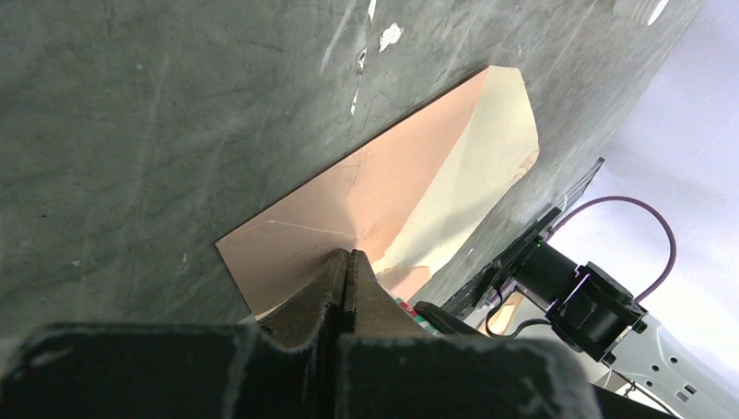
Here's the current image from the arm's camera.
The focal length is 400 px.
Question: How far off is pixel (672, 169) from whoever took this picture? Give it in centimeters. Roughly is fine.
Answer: 62 centimeters

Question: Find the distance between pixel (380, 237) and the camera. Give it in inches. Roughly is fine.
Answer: 7 inches

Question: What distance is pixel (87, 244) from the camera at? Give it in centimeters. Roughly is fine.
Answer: 7 centimeters

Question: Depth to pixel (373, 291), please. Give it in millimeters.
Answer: 100 millimeters

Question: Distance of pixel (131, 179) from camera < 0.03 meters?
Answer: No

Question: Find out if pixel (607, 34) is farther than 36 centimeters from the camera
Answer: No

